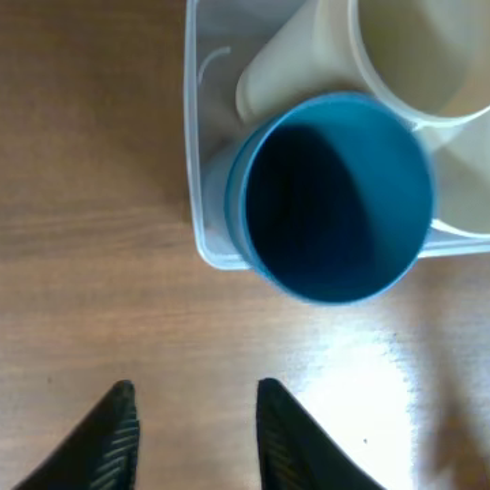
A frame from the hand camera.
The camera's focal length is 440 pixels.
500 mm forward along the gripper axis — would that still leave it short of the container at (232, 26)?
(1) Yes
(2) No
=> (2) No
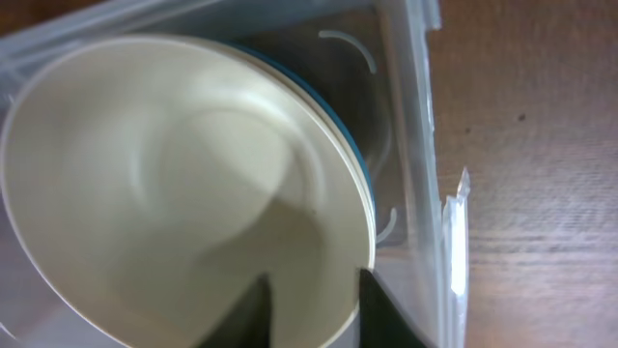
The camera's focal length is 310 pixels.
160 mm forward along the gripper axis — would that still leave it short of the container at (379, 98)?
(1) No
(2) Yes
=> (1) No
